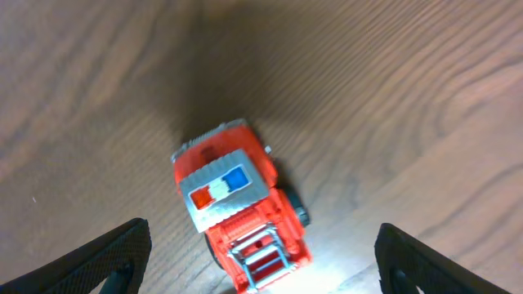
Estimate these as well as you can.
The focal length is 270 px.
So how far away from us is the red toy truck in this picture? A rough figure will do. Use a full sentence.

The distance between the lens and the red toy truck is 137 mm.

